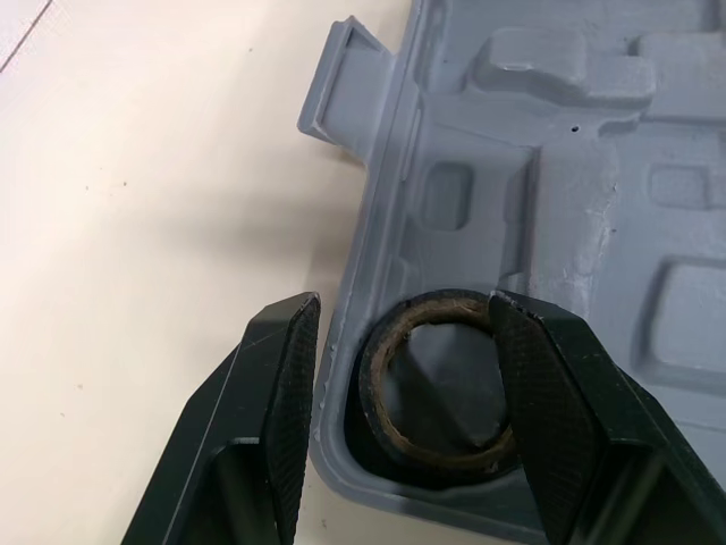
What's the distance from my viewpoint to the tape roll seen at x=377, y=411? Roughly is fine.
10 centimetres
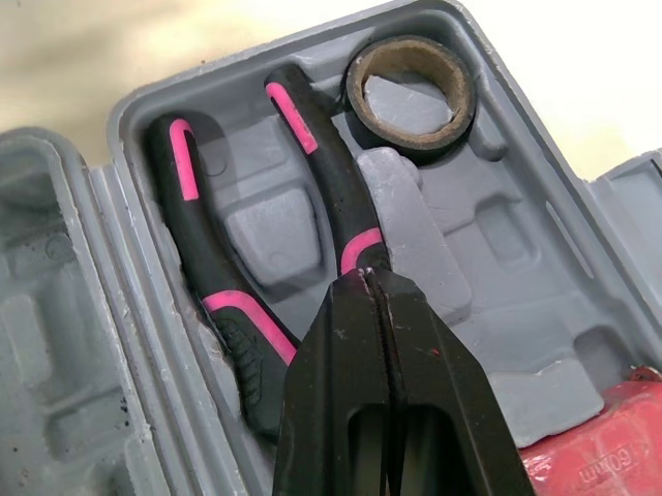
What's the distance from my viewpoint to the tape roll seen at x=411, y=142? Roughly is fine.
12 centimetres
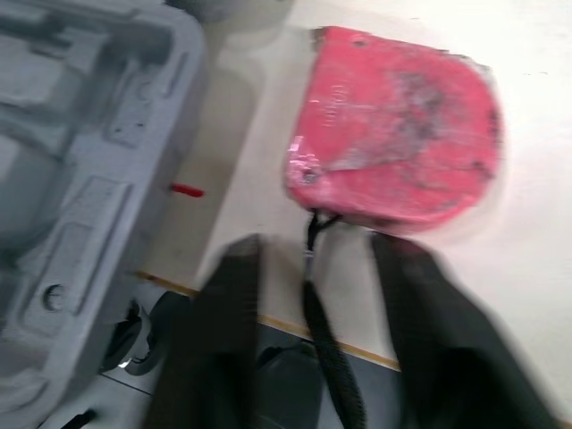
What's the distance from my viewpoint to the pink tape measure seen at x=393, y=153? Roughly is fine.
9 centimetres
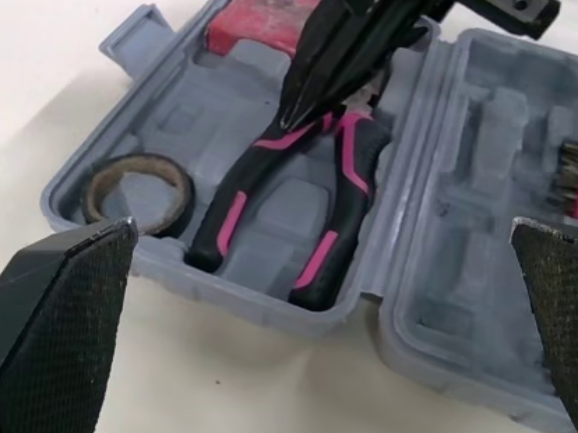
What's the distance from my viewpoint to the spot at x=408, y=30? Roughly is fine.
21 centimetres
